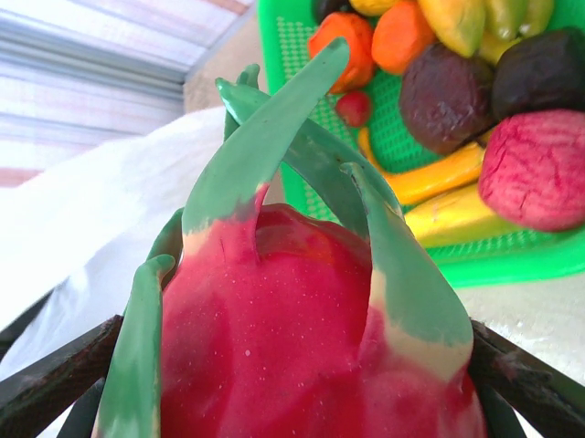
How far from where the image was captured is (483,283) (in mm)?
210

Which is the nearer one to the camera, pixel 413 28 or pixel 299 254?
pixel 299 254

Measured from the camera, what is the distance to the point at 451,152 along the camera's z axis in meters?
0.289

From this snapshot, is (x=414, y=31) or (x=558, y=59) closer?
(x=558, y=59)

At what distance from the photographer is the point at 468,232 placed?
265 mm

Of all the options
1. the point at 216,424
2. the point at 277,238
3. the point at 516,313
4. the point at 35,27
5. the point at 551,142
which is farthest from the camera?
the point at 35,27

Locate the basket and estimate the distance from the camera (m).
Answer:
(402,147), 0.335 m

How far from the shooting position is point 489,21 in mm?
253

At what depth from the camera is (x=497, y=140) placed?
0.682 ft

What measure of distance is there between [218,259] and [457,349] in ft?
0.180

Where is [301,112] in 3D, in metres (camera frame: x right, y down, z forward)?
(0.003, -0.028, 0.097)

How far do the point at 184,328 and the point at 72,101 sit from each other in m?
0.827

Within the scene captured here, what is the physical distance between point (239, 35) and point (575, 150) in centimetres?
58.0

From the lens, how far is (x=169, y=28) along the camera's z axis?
68.5cm

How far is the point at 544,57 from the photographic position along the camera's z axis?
205 mm

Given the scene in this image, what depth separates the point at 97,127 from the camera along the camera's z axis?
0.760 m

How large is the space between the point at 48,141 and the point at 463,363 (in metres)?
0.830

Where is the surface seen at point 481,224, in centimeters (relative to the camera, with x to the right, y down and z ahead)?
(13.7, 0.5, 25.8)
